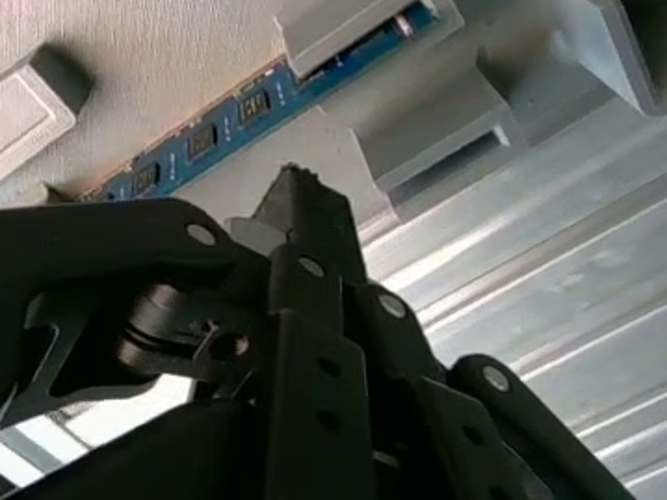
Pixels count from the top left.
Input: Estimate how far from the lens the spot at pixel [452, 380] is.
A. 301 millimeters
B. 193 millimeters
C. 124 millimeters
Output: C
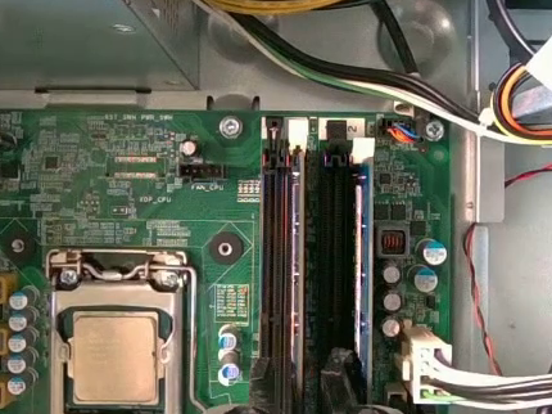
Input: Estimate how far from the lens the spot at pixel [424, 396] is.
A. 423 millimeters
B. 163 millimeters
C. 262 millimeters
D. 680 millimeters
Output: B
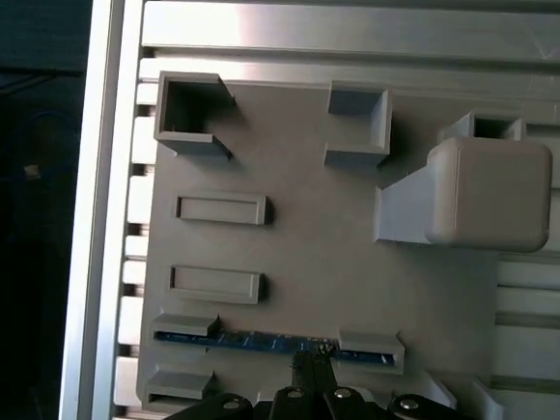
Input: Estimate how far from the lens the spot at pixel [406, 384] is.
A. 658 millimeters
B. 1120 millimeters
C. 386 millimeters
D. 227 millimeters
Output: D
